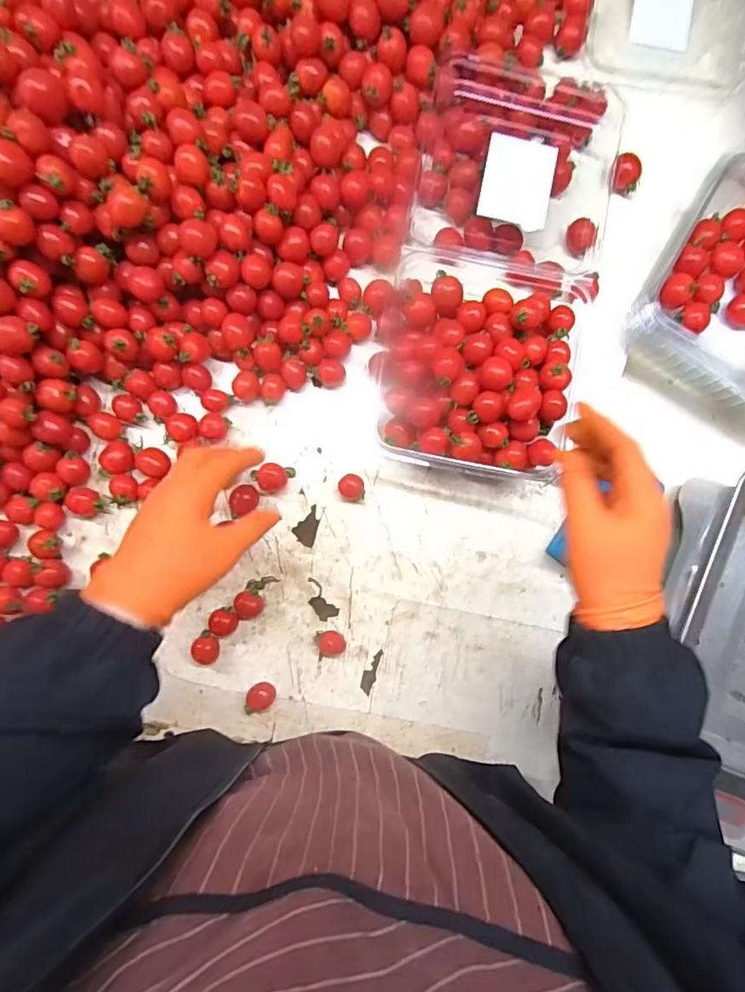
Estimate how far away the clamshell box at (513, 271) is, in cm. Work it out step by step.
Opposite edges: (536, 72), (446, 467)
True span ≈ 37.0 cm
Apparent span = sqrt((536 - 446)^2 + (467 - 72)^2) = 405 px
Focal length ≈ 520 px
Distance from the camera = focal length * true span / apparent span = 520 * 37.0 / 405 = 47.5 cm
